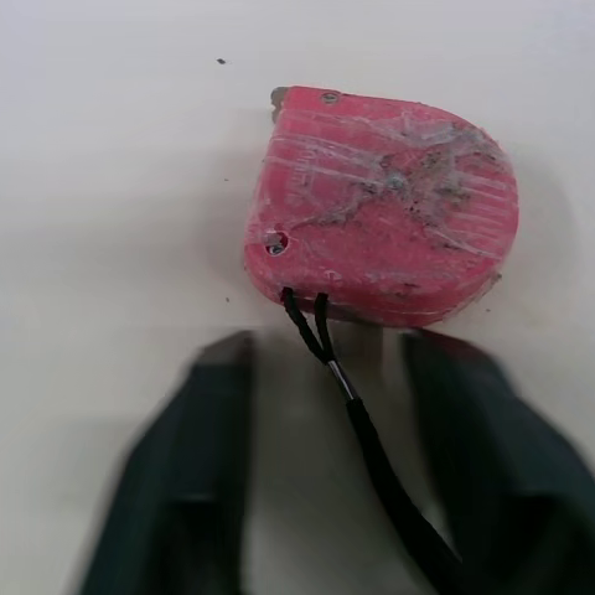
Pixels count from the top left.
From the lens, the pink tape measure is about 10.1 centimeters away.
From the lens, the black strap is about 9.3 centimeters away.
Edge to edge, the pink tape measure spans 5.4 centimeters.
